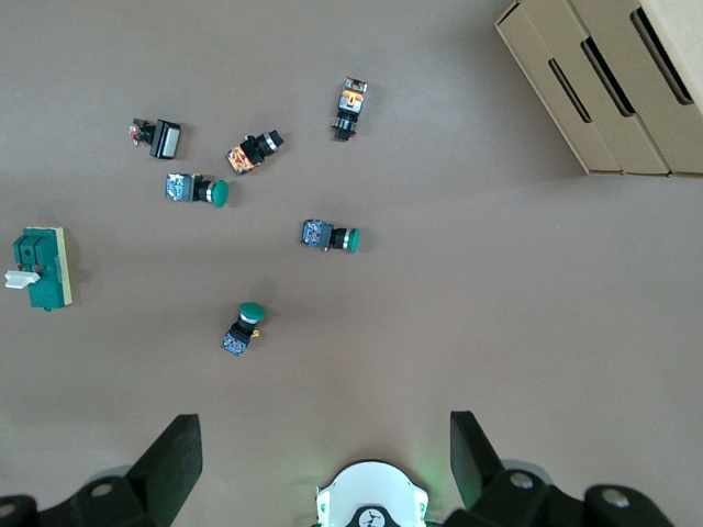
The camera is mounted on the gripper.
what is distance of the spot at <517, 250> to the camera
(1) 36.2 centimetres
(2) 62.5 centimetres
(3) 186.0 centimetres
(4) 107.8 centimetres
(2)
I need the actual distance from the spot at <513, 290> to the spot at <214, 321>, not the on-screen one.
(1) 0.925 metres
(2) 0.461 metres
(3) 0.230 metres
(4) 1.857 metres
(2)
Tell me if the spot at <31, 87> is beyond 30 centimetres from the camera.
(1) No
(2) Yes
(2)
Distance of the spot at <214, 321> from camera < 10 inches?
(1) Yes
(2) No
(2)
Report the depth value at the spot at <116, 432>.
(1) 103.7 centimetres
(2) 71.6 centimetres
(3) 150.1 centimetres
(2)
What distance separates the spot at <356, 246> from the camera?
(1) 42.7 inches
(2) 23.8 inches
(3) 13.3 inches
(2)
